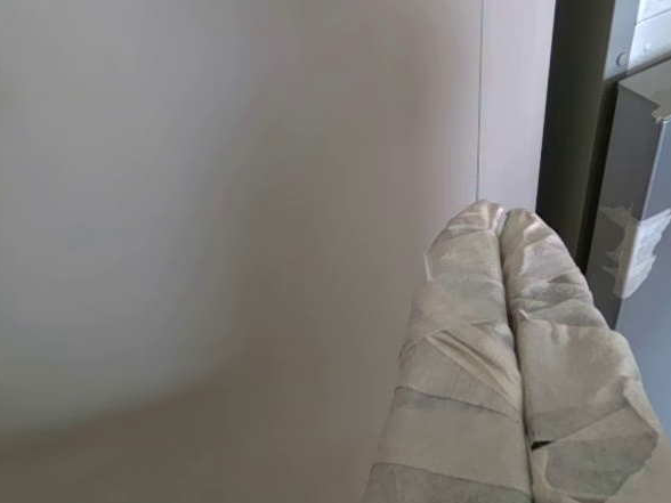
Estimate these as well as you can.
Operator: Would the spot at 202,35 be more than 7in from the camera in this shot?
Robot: Yep
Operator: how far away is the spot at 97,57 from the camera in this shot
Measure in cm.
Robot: 36.6cm from the camera.
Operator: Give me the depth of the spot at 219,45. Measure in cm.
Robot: Close to 39.2cm.
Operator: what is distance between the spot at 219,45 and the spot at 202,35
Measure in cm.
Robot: About 1.0cm apart.
